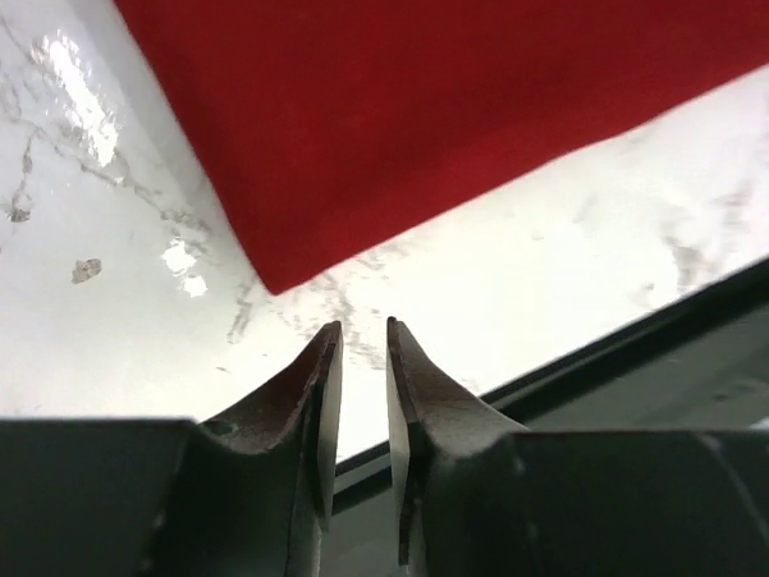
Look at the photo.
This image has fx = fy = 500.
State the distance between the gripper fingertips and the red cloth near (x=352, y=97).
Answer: 7.2 centimeters
